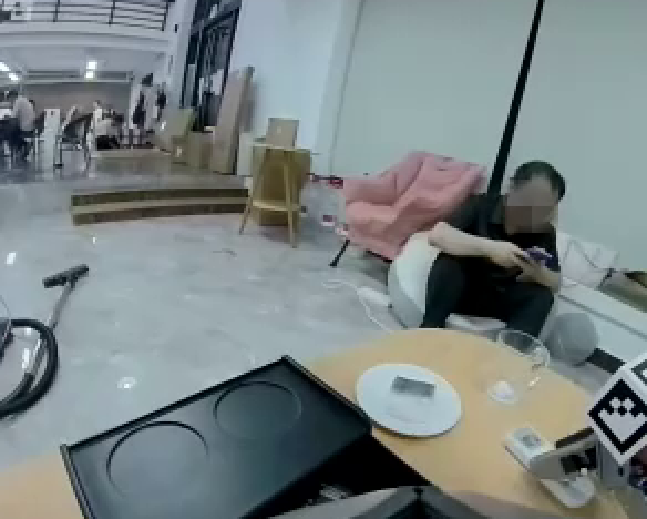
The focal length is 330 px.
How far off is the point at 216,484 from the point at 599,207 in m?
2.113

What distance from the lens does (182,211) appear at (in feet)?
10.589

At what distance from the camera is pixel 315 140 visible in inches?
126.74

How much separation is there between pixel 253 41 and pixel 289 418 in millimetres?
4793

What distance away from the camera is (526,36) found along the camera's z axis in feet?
5.827

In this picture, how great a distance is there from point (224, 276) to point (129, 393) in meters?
1.022

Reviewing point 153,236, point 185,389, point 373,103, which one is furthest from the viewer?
point 373,103

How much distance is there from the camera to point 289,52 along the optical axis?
3.479m

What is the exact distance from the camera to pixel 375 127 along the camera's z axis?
9.396ft

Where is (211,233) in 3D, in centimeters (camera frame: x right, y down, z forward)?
(-88.2, -21.1, 274.0)

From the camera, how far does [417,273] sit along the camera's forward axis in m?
1.576

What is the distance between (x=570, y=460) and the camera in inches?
9.44

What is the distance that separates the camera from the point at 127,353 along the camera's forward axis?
47.51 inches

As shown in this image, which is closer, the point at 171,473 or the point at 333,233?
the point at 171,473

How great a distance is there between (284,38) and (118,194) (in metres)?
2.270

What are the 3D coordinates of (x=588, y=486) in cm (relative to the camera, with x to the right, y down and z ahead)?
(30.8, 26.8, 25.8)

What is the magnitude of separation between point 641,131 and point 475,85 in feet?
3.716

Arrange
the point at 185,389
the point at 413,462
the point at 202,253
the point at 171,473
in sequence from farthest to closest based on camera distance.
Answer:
the point at 202,253 → the point at 185,389 → the point at 413,462 → the point at 171,473

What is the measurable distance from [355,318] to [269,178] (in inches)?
64.38

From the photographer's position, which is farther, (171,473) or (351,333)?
(351,333)

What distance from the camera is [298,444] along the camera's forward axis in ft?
0.896

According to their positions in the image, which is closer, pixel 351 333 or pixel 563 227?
pixel 351 333

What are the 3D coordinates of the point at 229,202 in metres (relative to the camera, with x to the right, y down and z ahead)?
(-0.944, -0.571, 3.491)
